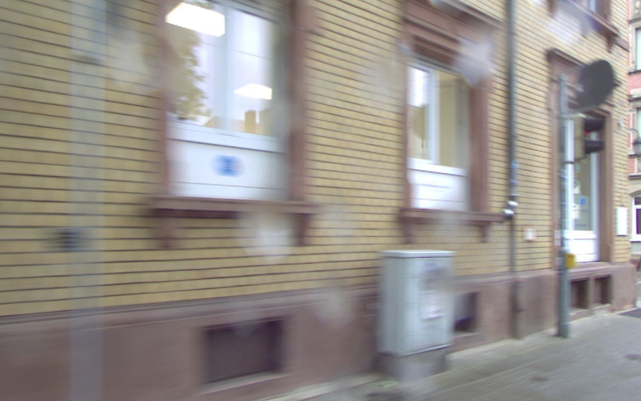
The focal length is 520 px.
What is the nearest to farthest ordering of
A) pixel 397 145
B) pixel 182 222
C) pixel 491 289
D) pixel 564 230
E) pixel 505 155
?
1. pixel 182 222
2. pixel 491 289
3. pixel 505 155
4. pixel 397 145
5. pixel 564 230

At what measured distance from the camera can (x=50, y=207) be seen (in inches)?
134

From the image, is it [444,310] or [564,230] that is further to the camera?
[564,230]

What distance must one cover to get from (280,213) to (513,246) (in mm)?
3911

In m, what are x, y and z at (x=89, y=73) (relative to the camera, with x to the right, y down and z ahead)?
(-1.48, -0.78, 3.38)

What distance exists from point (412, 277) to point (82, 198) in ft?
9.78

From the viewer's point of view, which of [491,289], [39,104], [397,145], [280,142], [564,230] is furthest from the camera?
[564,230]

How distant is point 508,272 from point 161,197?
192 inches

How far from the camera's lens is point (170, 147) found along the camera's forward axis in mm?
3956

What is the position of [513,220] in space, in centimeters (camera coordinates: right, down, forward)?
(264, 27, 702)

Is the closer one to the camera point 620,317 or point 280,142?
point 280,142

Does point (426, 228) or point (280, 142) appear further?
point (426, 228)

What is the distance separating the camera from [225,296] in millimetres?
4152

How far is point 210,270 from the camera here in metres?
4.12

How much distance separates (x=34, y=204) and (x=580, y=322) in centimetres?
734

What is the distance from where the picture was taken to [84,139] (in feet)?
11.7

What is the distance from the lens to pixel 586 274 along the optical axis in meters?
8.10

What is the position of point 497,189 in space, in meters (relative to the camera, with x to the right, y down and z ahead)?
(2.34, -0.13, 6.82)

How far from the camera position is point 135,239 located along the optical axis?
3745mm

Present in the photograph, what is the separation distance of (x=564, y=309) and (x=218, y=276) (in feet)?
16.6

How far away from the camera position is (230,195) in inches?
176

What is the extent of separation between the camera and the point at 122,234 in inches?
146

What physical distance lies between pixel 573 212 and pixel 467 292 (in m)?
3.56
